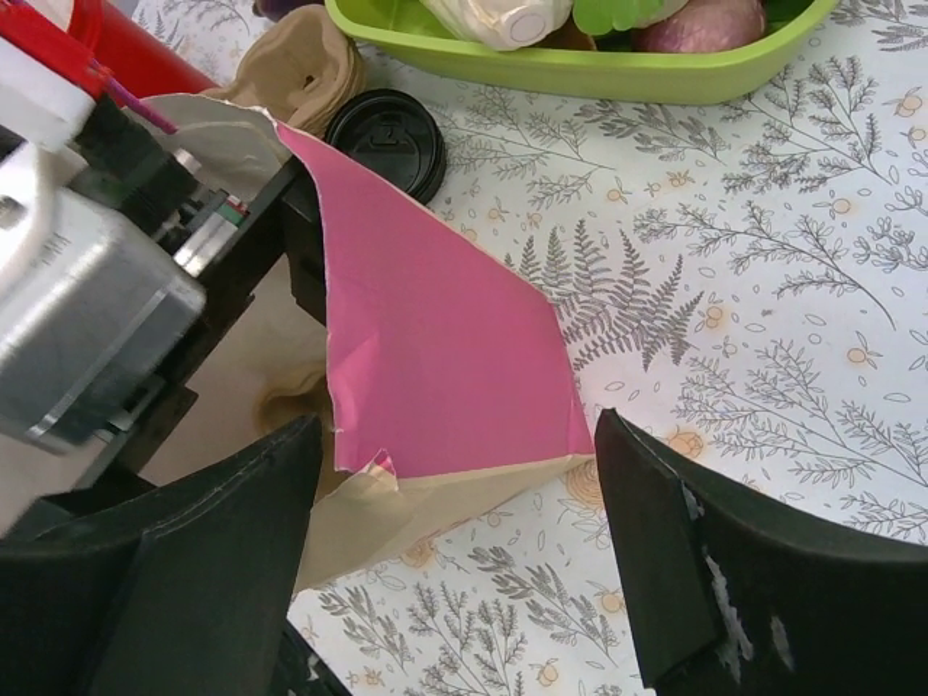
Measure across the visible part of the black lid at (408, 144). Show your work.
Physical size ≈ 9.4 cm
Edge pixels: (345, 104), (445, 168)
Size in the image = √((445 − 345)² + (168 − 104)²) = 119 px
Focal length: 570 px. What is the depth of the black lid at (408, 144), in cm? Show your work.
Depth = focal length × physical size / size in the image = 570 × 9.4 / 119 = 45.0 cm
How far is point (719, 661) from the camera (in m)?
0.079
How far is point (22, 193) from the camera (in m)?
0.100
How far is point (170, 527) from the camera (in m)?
0.077
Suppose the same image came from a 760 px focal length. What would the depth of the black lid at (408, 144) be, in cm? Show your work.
Depth = focal length × physical size / size in the image = 760 × 9.4 / 119 = 60.0 cm
